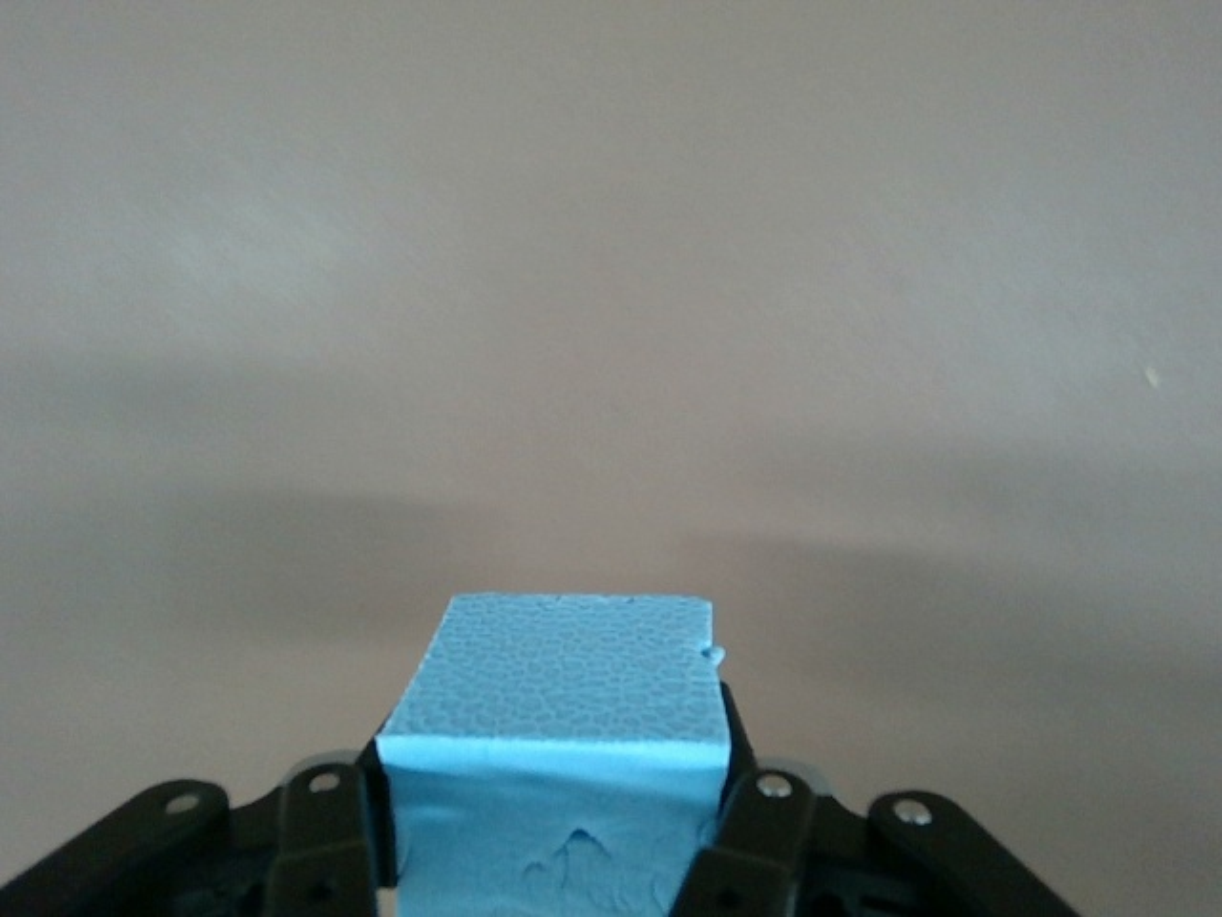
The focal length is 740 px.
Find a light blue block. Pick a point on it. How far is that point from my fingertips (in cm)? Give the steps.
Where the fingertips would meet: at (570, 746), depth ≈ 16.4 cm
Light blue block: at (554, 746), depth ≈ 11.9 cm
Forward = object depth - fingertip depth = 11.9 - 16.4 = -4.5 cm
Right of the fingertips ≈ 0.0 cm
Down from the fingertips ≈ -1.7 cm
Straight-line distance = sqrt(forward^2 + right^2 + down^2) = sqrt((-4.5)^2 + 0.0^2 + (-1.7)^2) = 4.8 cm
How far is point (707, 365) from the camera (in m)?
0.353
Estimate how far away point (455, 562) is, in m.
0.369
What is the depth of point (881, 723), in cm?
37.6
